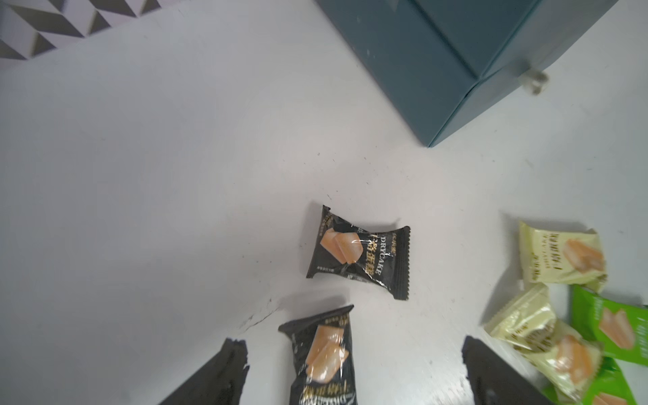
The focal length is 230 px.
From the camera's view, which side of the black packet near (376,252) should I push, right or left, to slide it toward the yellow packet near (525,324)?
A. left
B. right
A. left
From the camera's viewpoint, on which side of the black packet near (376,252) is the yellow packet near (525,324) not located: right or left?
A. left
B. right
A. left
